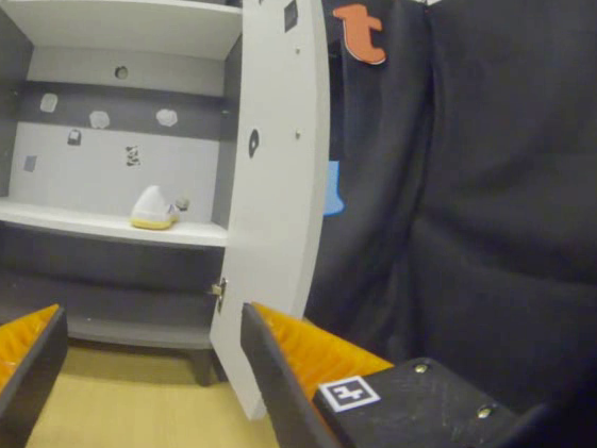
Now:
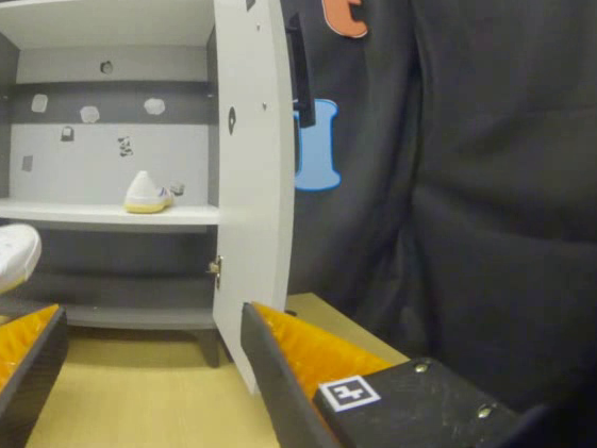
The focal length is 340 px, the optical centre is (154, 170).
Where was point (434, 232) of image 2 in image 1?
[430, 264]
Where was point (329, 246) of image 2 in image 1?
[325, 270]
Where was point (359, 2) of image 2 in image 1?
[379, 28]
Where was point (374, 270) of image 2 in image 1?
[366, 298]
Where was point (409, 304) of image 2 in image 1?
[396, 333]
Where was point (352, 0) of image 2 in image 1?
[373, 25]
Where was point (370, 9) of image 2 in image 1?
[390, 35]
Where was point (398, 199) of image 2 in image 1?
[398, 229]
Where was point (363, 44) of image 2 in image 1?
[380, 71]
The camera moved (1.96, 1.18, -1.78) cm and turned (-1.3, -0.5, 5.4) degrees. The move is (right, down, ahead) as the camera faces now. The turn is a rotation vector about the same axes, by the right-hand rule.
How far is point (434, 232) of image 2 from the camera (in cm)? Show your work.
Match in image 1: (430, 264)
Lens distortion: too large to triangulate
Depth ~ 80.4 cm
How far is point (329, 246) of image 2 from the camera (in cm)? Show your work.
Match in image 1: (325, 270)
Lens distortion: too large to triangulate
Depth ~ 94.1 cm
